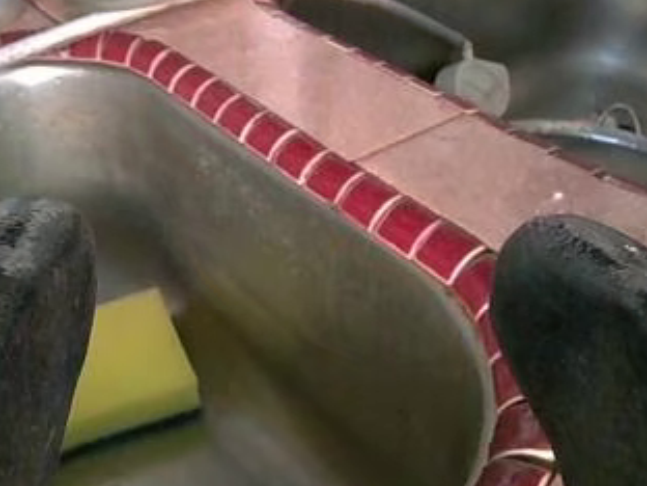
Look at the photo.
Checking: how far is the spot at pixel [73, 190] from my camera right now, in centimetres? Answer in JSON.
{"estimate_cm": 44.5}

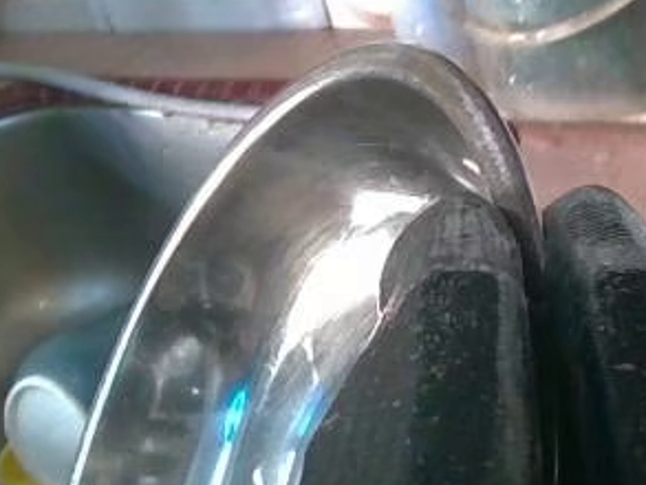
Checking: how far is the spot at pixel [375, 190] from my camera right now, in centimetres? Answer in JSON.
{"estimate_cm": 18.0}

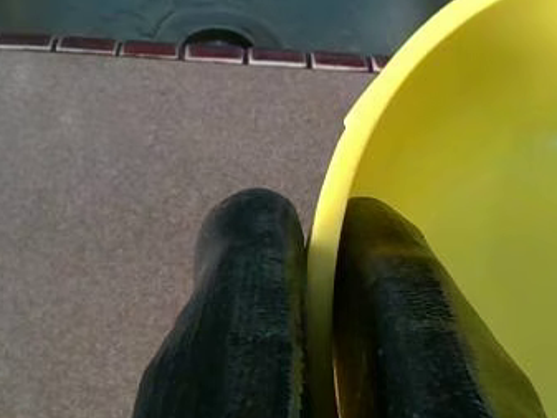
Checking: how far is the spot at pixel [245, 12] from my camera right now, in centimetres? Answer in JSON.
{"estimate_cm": 46.0}

